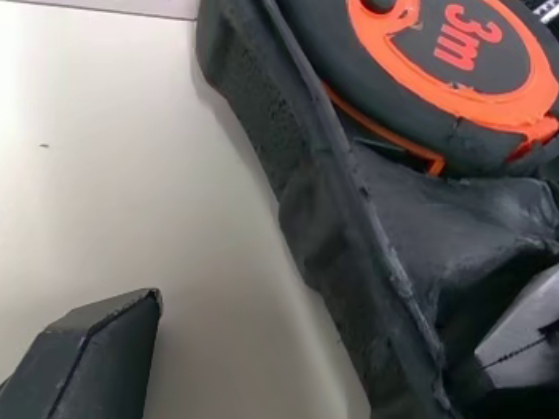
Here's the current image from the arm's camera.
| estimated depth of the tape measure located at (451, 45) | 11.8 cm |
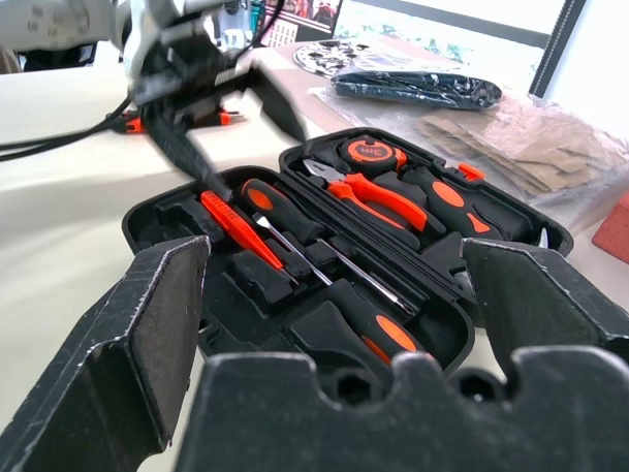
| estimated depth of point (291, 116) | 34.5 cm |
